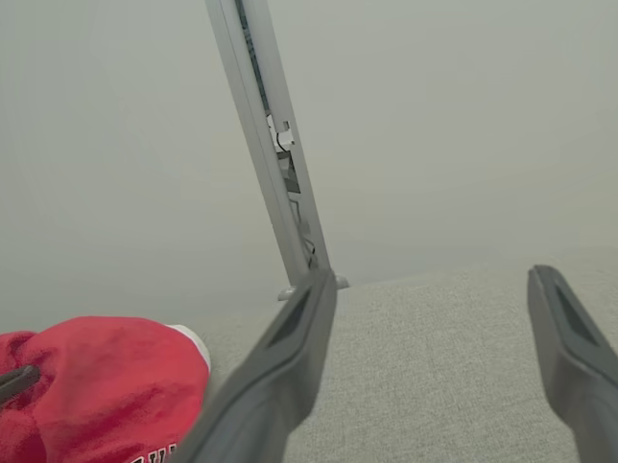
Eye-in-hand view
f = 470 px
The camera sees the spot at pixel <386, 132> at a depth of 710 millimeters.
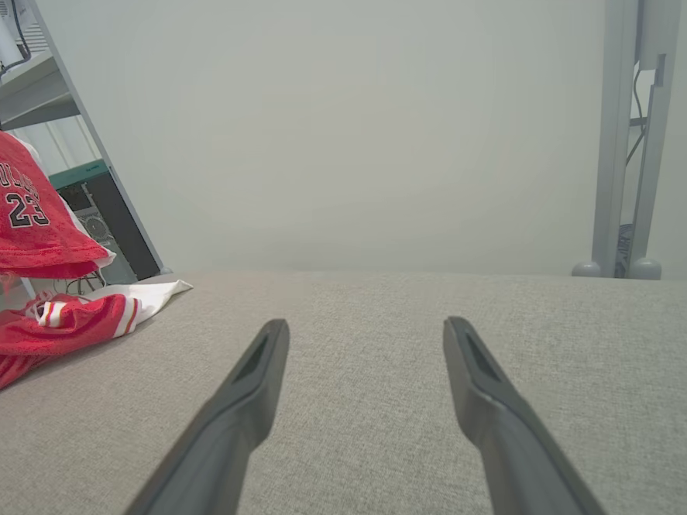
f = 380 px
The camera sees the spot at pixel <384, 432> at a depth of 198 millimeters.
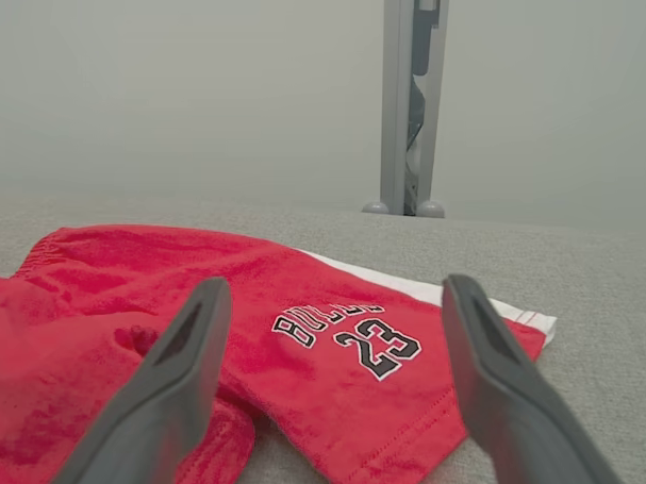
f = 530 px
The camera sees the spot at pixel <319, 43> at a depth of 633 millimeters.
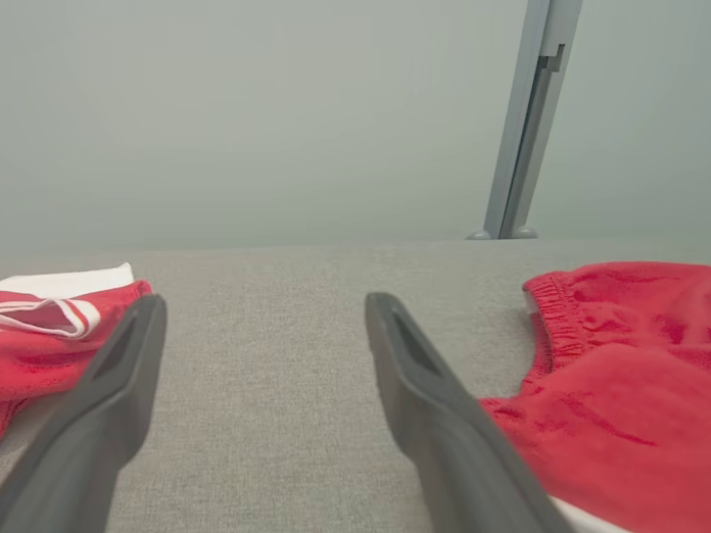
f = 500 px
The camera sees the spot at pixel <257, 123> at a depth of 649 millimeters.
